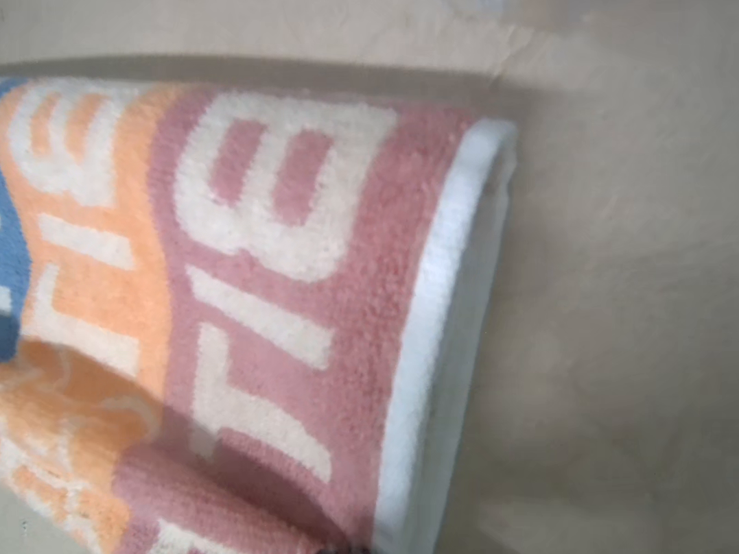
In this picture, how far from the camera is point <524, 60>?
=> ~10.4 cm
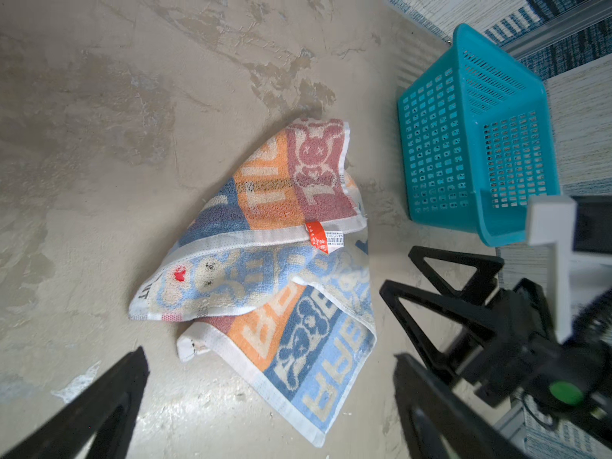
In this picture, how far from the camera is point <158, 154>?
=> ~20.7 cm
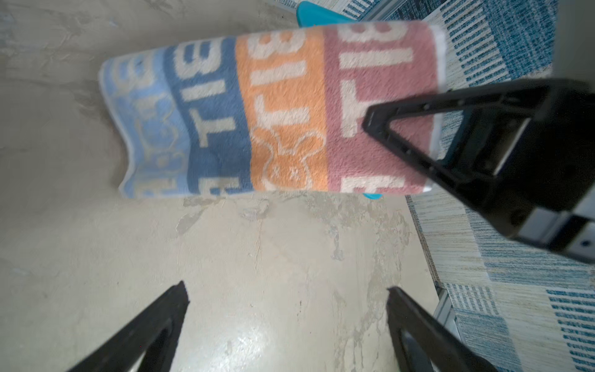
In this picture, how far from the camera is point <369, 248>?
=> ~41.2 cm
